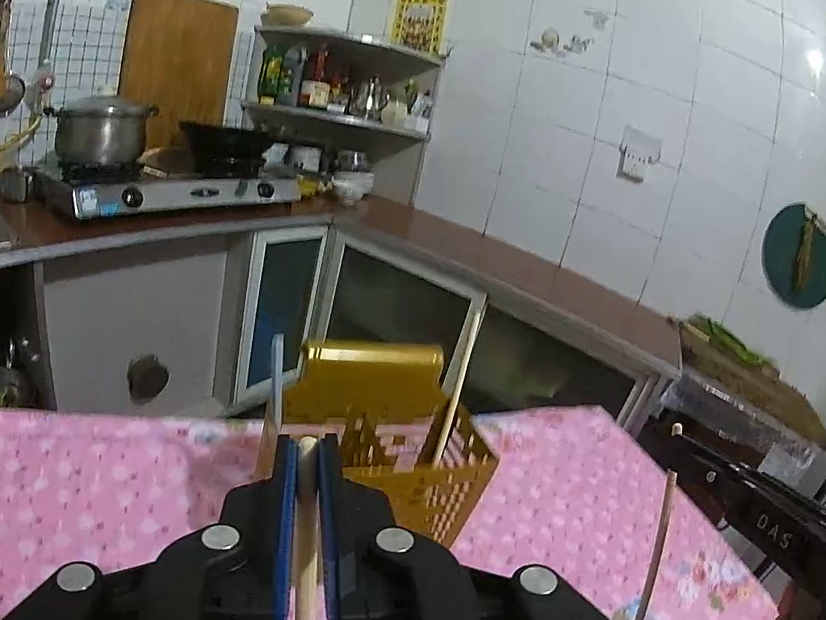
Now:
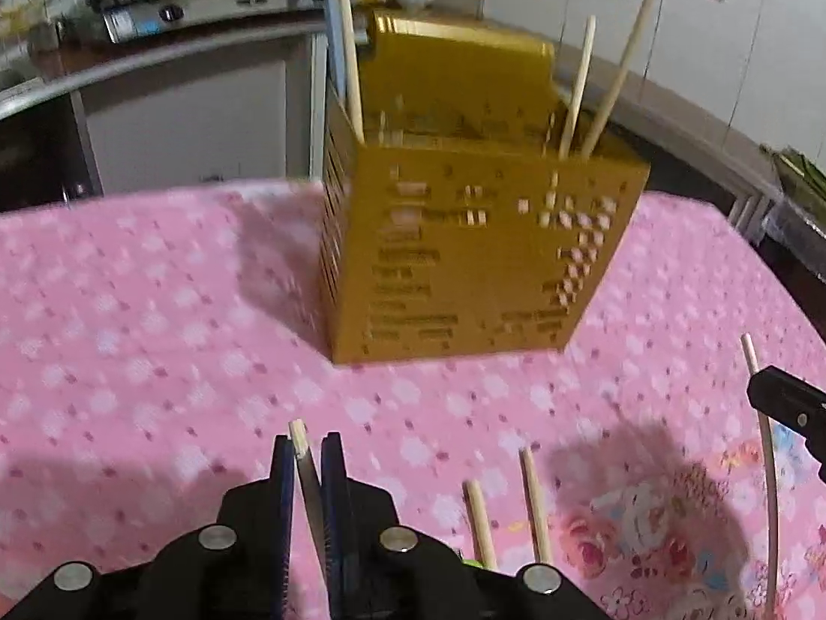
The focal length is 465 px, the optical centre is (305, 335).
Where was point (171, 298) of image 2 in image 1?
[137, 524]
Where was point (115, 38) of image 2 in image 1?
[79, 214]
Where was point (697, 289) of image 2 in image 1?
[567, 500]
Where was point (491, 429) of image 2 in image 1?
out of view
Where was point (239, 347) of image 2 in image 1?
hidden
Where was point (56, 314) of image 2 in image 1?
[44, 521]
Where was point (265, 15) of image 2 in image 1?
[215, 207]
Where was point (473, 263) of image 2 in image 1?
hidden
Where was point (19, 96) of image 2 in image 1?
out of view
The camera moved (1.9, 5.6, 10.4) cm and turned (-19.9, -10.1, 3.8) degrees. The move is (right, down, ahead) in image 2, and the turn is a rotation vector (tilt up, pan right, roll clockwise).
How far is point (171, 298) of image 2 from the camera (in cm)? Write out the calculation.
Same point in image 1: (137, 524)
Lens distortion: too large to triangulate
Depth by eye ≈ 27.9 cm
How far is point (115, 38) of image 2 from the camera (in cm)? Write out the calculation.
Same point in image 1: (79, 214)
Lens distortion: too large to triangulate
Depth by eye ≈ 73.4 cm
